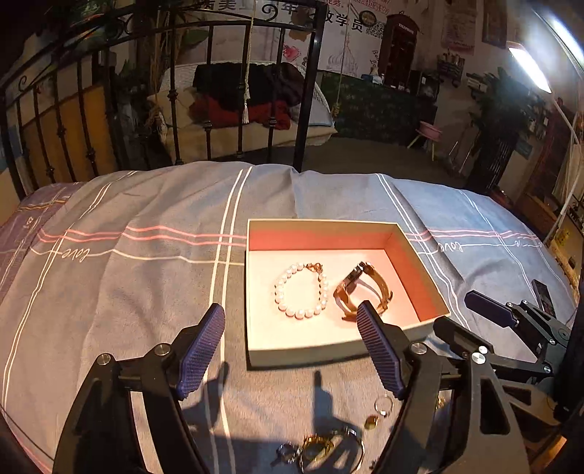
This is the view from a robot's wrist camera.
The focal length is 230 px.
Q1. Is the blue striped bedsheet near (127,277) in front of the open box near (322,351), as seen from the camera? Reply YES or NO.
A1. NO

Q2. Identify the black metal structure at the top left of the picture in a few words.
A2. metal bed frame railing

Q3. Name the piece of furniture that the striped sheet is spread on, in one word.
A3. bed

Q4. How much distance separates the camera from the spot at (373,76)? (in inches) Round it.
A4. Around 77 inches.

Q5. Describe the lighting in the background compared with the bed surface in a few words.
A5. background darker than bed

